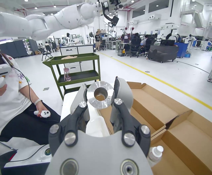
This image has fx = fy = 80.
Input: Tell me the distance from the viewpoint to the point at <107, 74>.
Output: I'd estimate 2.38 m.
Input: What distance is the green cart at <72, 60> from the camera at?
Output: Approximately 1.02 m.
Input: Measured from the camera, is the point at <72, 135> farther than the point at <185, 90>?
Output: Nope.
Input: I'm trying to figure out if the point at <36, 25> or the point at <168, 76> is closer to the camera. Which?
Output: Going with the point at <36, 25>.
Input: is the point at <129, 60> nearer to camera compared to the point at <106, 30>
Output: Yep.
